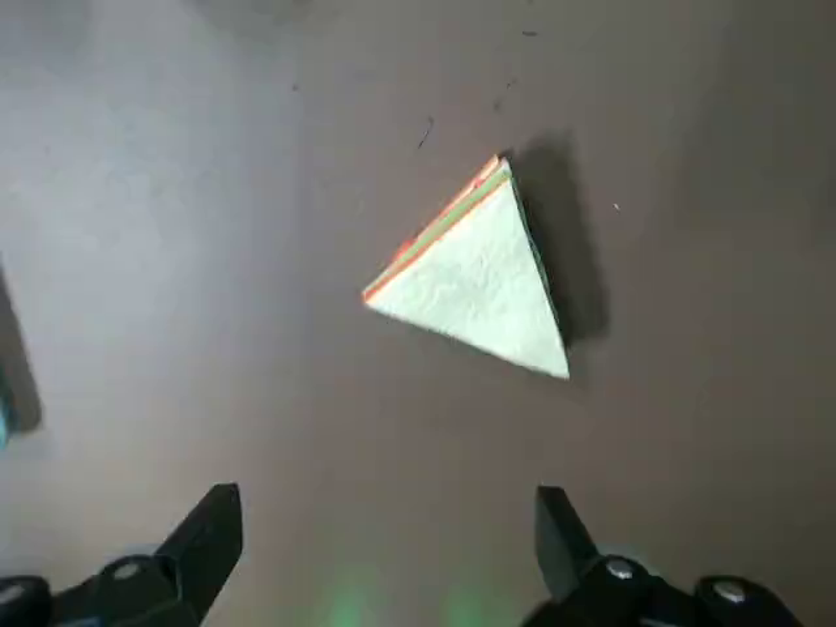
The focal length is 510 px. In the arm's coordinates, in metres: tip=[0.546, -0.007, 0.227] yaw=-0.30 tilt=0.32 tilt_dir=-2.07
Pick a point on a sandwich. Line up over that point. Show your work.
Sandwich: at (470, 274)
Going straight down, the gripper lands at: (424, 287)
Offset right in the image ≈ 0.028 m
Offset up in the image ≈ 0.008 m
Image right, in the arm's axes = (cos(yaw), sin(yaw)) = (cos(-0.30), sin(-0.30)) = (0.955, -0.296)
Image up, in the arm's axes = (-sin(yaw), cos(yaw)) = (0.296, 0.955)
Move = offset right × image right + offset up × image up = 0.028 × (0.955, -0.296) + 0.008 × (0.296, 0.955) = (0.029, -0.001) m
Target = tip + move = (0.546, -0.007) + (0.029, -0.001) = (0.575, -0.008) m
Length of the move = √(0.029² + (-0.001)²) = 0.029 m
Lined up before moving (within 0.02 m)? 0.029 ≥ 0.02, so no
